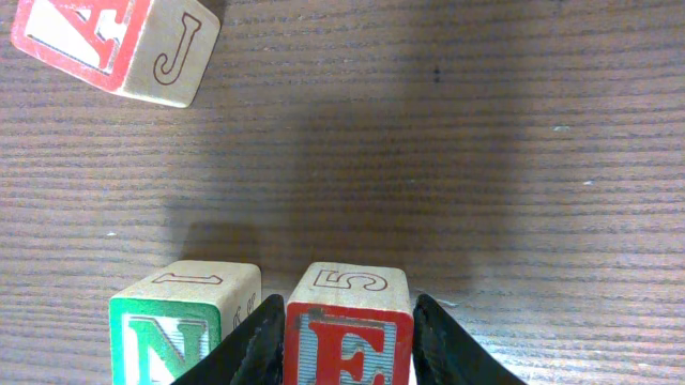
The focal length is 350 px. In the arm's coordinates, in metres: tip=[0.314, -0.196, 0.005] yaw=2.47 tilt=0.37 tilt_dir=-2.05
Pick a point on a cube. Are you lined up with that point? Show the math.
Cube: pixel (102, 44)
Spot straight below the gripper: (341, 315)
Error right in the picture: about -0.053 m
Error up in the picture: about 0.069 m
Picture right, in the arm's axes = (cos(yaw), sin(yaw)) = (cos(2.47), sin(2.47)) = (-0.783, 0.622)
Picture up, in the arm's axes = (-sin(yaw), cos(yaw)) = (-0.622, -0.783)
Move = error right * picture right + error up * picture up = -0.053 * (-0.783, 0.622) + 0.069 * (-0.622, -0.783) = (-0.001, -0.087) m
Goal = tip + move = (0.314, -0.196) + (-0.001, -0.087) = (0.313, -0.283) m
Length of the move = sqrt((-0.001)^2 + (-0.087)^2) = 0.087 m
Lined up (within 0.02 m)? 0.087 >= 0.02, so no
